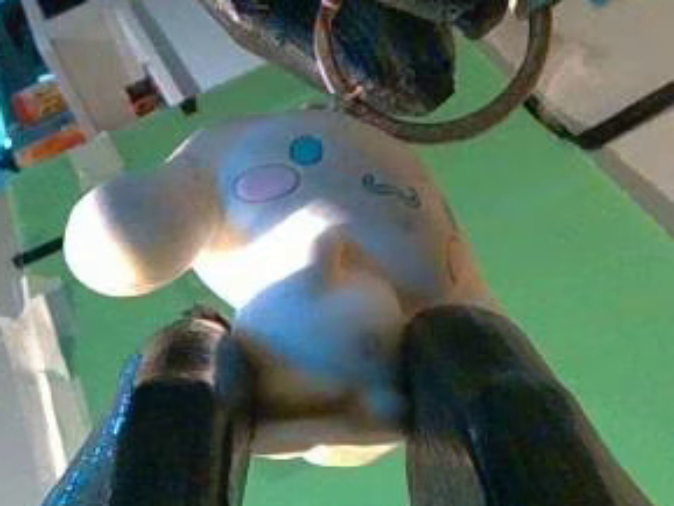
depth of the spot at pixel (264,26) 5.3 in or so.
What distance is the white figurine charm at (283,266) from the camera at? Maybe 4.2 in.
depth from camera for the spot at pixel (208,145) Depth: 4.7 in.
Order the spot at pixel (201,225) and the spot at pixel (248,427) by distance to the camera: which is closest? The closer one is the spot at pixel (248,427).
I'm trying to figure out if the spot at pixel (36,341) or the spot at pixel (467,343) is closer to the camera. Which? The closer one is the spot at pixel (467,343).
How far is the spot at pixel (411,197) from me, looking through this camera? Roughly 4.3 in from the viewpoint.
